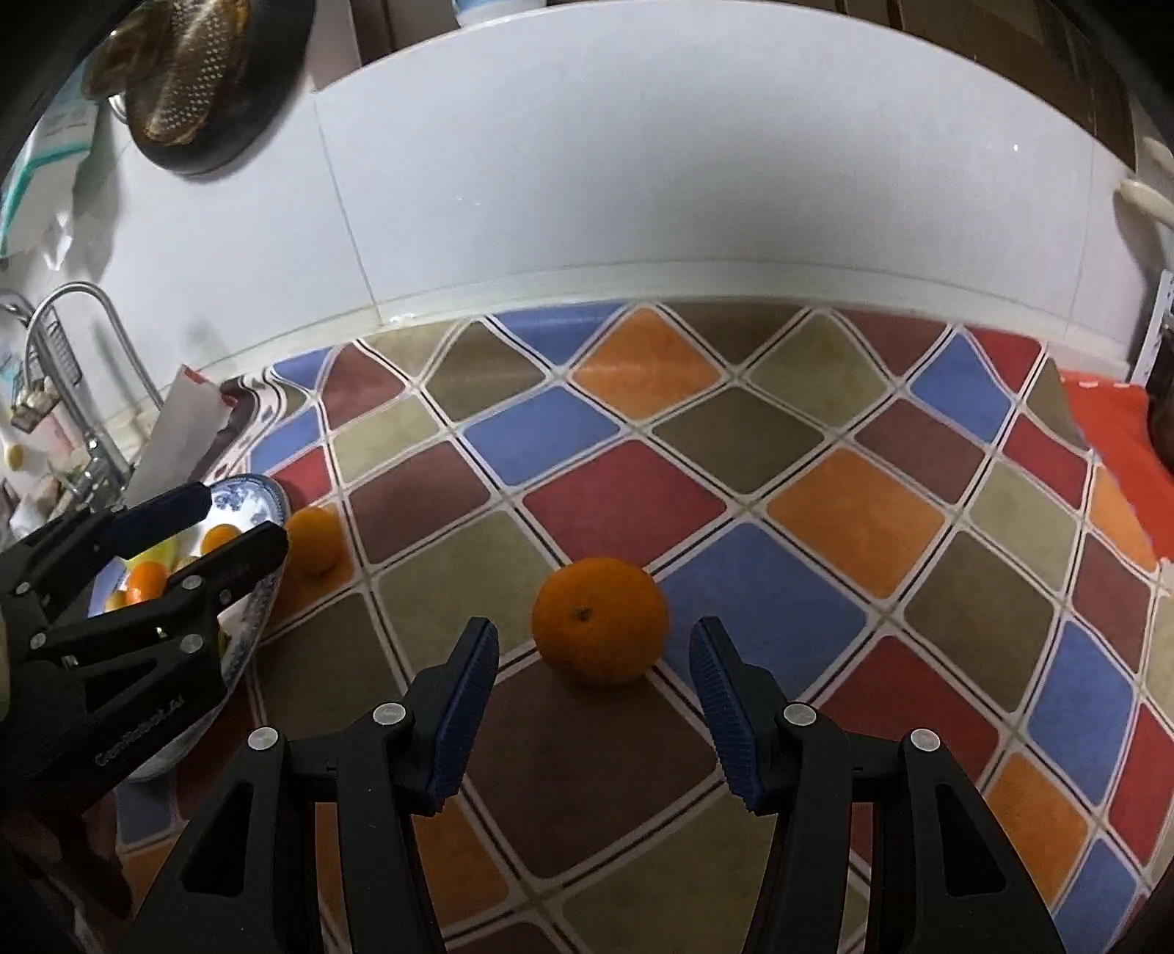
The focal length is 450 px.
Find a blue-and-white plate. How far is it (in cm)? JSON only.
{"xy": [246, 501], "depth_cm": 23.3}
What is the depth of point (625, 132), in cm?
20.0
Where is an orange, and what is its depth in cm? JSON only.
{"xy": [601, 614], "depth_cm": 12.5}
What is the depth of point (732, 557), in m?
0.174
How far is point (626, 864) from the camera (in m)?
0.102
